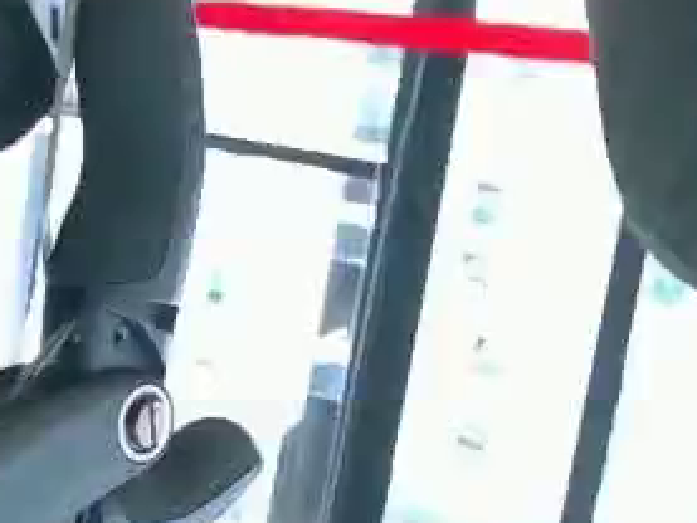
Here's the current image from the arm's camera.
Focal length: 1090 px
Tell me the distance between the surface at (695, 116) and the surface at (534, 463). 2.81 m.
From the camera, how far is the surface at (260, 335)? 3.60 m.
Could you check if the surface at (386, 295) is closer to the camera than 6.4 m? Yes.
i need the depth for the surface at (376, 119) 3.51 m.
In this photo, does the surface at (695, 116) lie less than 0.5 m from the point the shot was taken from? No.
